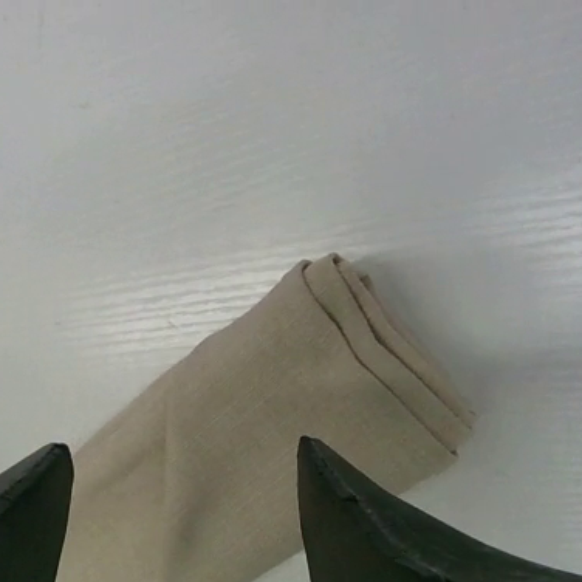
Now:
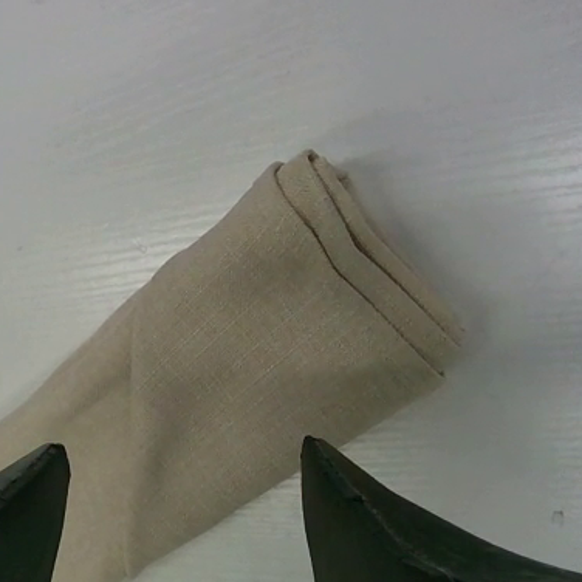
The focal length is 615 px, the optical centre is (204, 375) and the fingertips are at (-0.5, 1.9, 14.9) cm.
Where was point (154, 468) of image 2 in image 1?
[185, 534]
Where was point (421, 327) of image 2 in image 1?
[436, 411]
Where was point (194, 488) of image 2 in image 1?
[222, 553]
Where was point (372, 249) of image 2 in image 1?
[390, 342]
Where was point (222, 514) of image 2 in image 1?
[248, 578]
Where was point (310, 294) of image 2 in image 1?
[334, 379]
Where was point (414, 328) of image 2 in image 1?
[429, 413]
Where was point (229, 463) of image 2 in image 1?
[256, 530]
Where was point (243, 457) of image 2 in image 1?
[270, 525]
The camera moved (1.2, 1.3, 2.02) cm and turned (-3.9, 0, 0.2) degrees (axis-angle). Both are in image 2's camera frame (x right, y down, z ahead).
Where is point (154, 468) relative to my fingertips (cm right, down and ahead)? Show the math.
In image 1: (185, 534)
Lens distortion: small
Without the rotation = (185, 534) rotated by (3.9, 0, -0.2) degrees = (186, 490)
Shift in x = 186 - 154 = 32 px
Pixels from centre = 186 - 204 = -18 px
Depth = (focal length * move right - pixels from centre * move ahead) / shift = (615 * 1.2 - (-18) * 2.02) / 32 = (738 - (-36.36)) / 32 = 774.36 / 32 = 24.2 cm
Right of the camera = (x - centre x) * depth / focal length = (154 - 204) * 24.2 / 615 = -2.0 cm
Down from the camera = (y - centre y) * depth / focal length = (468 - 375) * 24.2 / 615 = 3.7 cm
From the fingertips = (right, down, depth) - fingertips = (-2.0, 3.7, 24.2) - (-0.5, 1.9, 14.9) = (-1.5, 1.8, 9.3) cm
If I closed now, would that point be between the fingertips? no
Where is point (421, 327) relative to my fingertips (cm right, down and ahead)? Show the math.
In image 1: (436, 411)
Lens distortion: small
Without the rotation = (436, 411) rotated by (3.9, 0, -0.2) degrees = (436, 368)
Shift in y = 368 - 327 = 41 px
Pixels from centre = 368 - 375 = -7 px
Depth = (focal length * move down - pixels from centre * move ahead) / shift = (615 * 1.3 - (-7) * 2.02) / 41 = (799.5 - (-14.14)) / 41 = 813.64 / 41 = 19.8 cm
Right of the camera = (x - centre x) * depth / focal length = (421 - 204) * 19.8 / 615 = 7.0 cm
Down from the camera = (y - centre y) * depth / focal length = (327 - 375) * 19.8 / 615 = -1.5 cm
From the fingertips = (right, down, depth) - fingertips = (7.0, -1.5, 19.8) - (-0.5, 1.9, 14.9) = (7.5, -3.4, 4.9) cm
If I closed now, would that point be between the fingertips? no
